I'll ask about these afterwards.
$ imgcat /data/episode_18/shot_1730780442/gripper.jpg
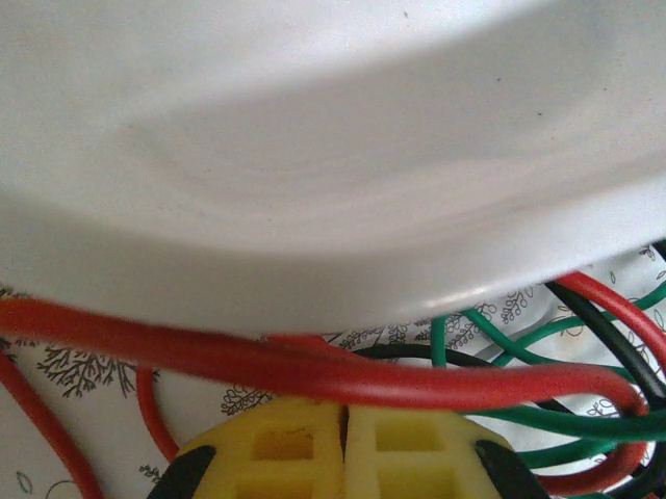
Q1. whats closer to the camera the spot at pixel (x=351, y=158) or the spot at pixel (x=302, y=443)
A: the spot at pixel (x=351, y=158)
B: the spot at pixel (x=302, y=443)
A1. B

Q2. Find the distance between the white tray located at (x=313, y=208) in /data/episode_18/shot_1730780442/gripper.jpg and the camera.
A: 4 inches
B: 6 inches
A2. A

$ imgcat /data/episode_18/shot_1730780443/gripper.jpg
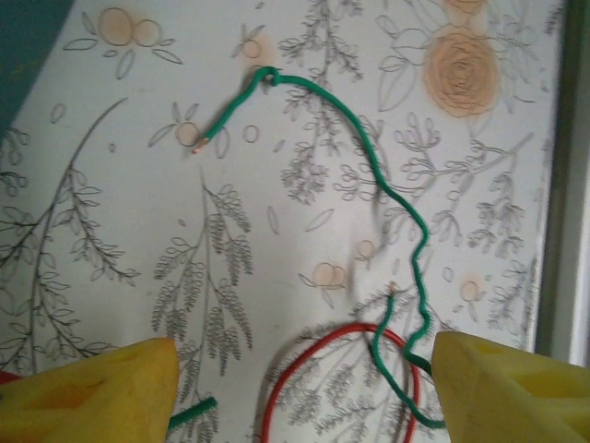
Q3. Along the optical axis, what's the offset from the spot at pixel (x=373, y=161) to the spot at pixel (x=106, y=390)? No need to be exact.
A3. -3 inches.

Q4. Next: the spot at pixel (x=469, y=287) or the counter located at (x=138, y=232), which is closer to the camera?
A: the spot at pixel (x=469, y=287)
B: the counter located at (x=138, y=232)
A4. B

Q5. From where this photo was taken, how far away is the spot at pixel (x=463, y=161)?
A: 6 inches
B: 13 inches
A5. A

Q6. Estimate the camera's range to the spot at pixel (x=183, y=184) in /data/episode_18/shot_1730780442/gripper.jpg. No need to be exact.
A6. 4 inches.

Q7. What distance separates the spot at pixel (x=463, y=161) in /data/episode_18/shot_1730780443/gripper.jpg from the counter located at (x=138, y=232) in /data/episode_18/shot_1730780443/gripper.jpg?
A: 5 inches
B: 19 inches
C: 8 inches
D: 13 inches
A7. A

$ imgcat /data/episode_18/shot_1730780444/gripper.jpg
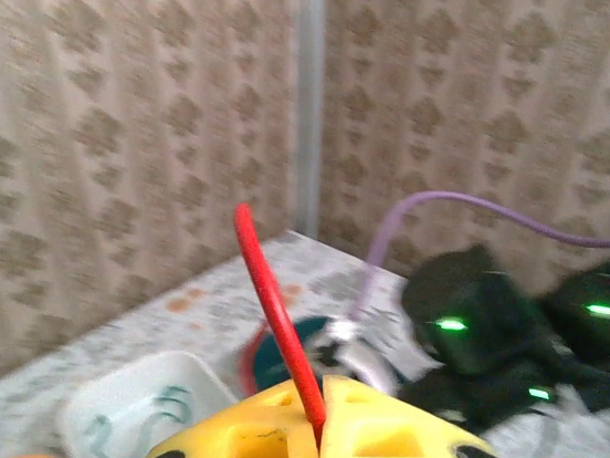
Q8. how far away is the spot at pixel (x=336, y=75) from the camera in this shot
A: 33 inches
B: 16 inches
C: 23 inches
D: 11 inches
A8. A

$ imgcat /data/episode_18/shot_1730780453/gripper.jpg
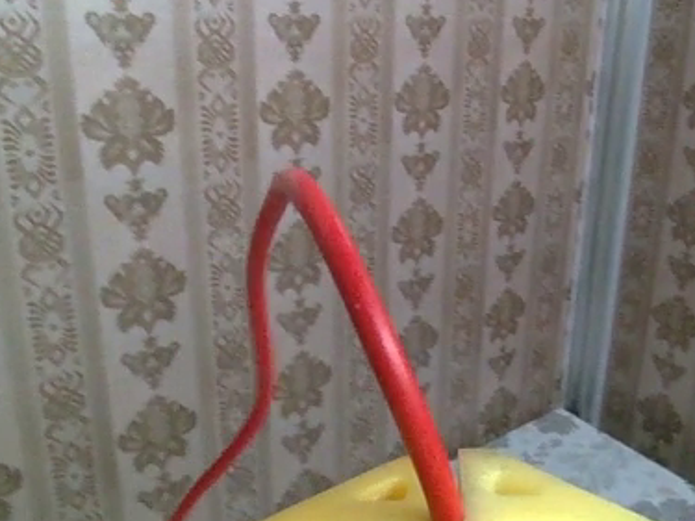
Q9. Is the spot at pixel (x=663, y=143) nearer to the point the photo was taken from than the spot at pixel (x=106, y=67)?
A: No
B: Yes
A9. A

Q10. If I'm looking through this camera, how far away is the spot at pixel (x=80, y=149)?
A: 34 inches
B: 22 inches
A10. B

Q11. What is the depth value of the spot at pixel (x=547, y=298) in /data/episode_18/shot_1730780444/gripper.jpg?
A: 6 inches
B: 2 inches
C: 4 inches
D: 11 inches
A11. D

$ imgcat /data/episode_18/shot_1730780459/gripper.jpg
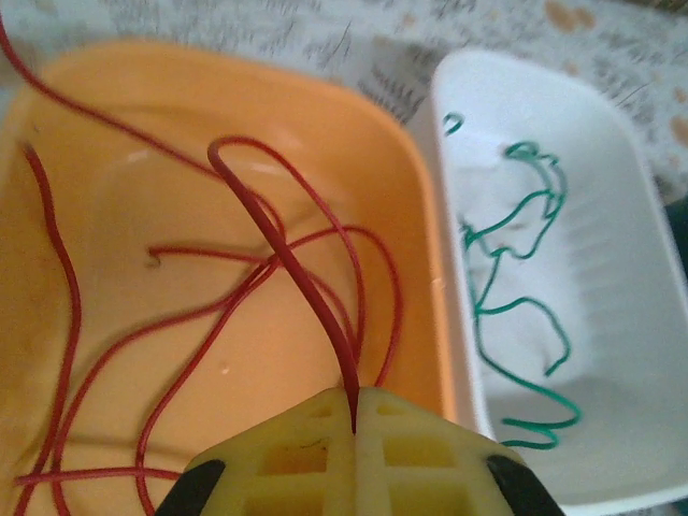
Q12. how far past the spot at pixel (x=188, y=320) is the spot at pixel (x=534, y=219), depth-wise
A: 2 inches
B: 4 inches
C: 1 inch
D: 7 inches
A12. B

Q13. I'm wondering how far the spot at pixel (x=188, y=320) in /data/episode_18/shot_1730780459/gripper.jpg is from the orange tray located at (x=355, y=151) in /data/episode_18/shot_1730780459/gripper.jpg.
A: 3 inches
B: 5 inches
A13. B

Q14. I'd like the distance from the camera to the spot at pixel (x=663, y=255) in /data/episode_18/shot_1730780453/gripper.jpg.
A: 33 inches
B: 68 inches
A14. A

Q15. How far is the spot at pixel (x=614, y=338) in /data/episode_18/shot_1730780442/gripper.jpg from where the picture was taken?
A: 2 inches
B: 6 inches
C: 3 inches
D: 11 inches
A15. C

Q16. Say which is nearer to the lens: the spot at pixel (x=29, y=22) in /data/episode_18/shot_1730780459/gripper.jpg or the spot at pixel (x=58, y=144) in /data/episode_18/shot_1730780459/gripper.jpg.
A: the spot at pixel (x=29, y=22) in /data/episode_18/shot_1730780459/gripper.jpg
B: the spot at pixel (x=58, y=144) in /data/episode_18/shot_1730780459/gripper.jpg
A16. B

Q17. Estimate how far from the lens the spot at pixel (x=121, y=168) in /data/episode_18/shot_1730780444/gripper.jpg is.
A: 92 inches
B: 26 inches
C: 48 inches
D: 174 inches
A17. B

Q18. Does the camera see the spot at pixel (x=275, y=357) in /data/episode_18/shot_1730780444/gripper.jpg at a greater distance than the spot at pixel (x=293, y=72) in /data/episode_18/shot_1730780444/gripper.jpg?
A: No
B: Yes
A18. A

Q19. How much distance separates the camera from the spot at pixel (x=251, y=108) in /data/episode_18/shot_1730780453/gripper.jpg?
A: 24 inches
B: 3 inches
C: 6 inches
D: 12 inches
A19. A

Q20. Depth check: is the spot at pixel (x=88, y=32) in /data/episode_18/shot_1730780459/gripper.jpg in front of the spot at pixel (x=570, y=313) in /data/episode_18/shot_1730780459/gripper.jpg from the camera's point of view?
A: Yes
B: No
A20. A

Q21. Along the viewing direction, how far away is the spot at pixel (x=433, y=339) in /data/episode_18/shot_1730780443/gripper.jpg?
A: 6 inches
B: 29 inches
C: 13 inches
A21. A

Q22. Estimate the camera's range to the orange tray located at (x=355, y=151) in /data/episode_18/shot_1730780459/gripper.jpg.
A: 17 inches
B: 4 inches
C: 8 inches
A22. C

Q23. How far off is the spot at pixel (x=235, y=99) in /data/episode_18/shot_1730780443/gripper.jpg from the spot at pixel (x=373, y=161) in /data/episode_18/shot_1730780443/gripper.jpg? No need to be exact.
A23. 2 inches.

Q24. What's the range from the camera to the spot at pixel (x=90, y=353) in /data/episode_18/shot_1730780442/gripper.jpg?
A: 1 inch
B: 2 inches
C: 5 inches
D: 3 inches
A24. D

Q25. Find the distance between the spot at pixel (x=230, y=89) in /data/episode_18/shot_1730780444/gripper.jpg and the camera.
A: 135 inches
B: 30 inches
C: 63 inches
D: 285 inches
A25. B

